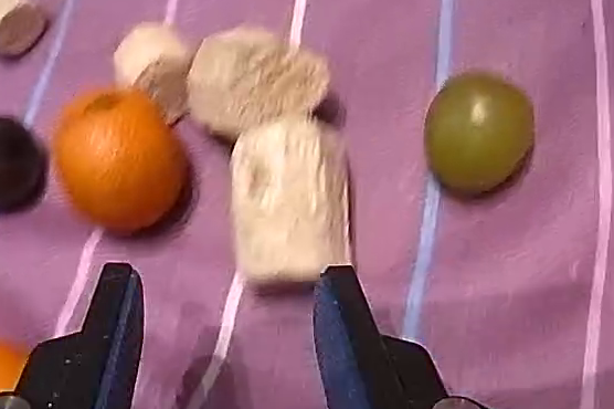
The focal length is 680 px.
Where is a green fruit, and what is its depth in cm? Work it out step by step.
Position in the image: (480, 119)
Edges: (479, 72), (479, 195)
Apparent size = 195 - 72 = 123 px
Real size: about 2.8 cm
Distance = focal length * real size / apparent size = 680 * 2.8 / 123 = 15.5 cm
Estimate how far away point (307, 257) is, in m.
0.140
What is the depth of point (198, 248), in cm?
17.0
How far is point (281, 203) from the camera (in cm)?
14.4
